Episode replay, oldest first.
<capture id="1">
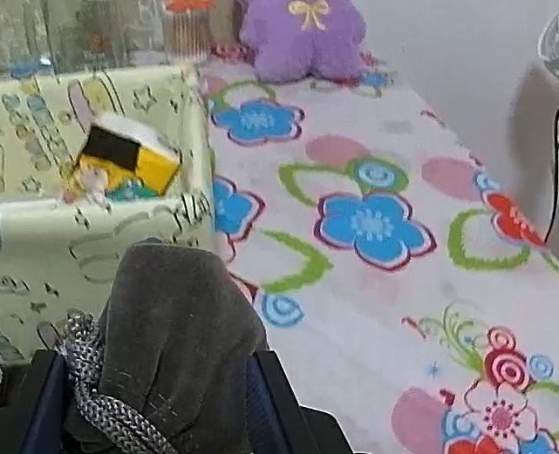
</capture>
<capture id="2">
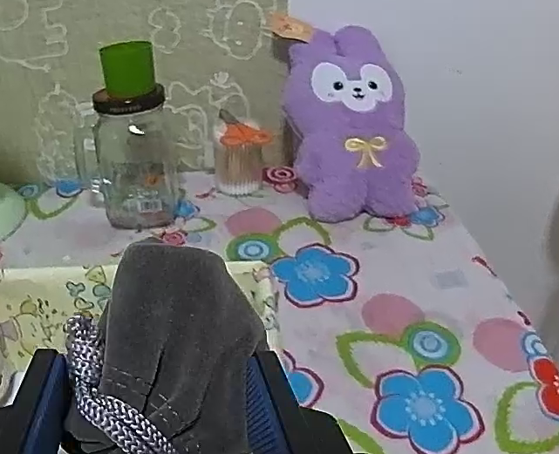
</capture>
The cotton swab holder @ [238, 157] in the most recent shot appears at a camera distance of 22.9 in.
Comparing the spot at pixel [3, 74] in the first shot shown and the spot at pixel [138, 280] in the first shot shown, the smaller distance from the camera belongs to the spot at pixel [138, 280] in the first shot shown.
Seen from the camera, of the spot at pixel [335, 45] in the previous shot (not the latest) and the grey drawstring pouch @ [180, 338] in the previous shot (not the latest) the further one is the spot at pixel [335, 45] in the previous shot (not the latest).
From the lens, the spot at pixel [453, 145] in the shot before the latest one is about 17.8 in away.
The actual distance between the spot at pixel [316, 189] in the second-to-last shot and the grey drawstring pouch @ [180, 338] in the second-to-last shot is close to 11.1 in.
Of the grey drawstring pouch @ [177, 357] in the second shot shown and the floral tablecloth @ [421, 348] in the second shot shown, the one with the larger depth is the floral tablecloth.
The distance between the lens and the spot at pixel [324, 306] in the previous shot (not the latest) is 11.5 in.
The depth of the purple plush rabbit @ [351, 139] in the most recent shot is 21.3 in.
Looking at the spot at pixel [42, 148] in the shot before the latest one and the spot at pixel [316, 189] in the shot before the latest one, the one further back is the spot at pixel [316, 189] in the shot before the latest one.
